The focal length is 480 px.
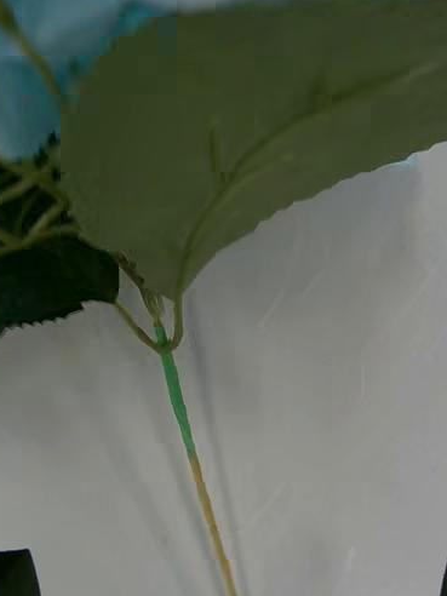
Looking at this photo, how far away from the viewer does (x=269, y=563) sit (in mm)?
164

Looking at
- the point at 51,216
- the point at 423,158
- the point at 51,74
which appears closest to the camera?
the point at 51,74

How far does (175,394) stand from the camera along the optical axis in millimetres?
161

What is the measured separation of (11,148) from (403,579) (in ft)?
0.59

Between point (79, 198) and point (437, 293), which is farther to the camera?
point (437, 293)

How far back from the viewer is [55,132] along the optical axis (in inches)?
3.77

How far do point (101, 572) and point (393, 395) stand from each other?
123 millimetres

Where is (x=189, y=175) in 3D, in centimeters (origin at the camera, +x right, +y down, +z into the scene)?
(-0.7, -2.4, 9.5)

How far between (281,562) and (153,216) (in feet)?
0.44

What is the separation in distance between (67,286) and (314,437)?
94 millimetres

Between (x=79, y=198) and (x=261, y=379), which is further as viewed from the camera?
(x=261, y=379)

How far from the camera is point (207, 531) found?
0.17 metres

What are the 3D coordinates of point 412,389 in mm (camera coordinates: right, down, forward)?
(63, 31, 156)

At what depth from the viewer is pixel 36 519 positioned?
168mm

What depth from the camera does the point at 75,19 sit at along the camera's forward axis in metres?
0.07

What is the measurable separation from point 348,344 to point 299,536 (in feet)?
0.23

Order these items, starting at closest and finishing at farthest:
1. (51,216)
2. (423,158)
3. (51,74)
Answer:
1. (51,74)
2. (51,216)
3. (423,158)

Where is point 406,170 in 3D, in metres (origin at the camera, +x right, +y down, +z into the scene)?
(0.057, -0.040, 0.150)

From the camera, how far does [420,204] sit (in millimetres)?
151

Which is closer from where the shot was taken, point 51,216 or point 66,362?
point 51,216

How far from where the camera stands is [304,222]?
0.502 feet

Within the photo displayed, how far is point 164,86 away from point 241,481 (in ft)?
0.43

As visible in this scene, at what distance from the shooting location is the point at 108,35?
7.7cm
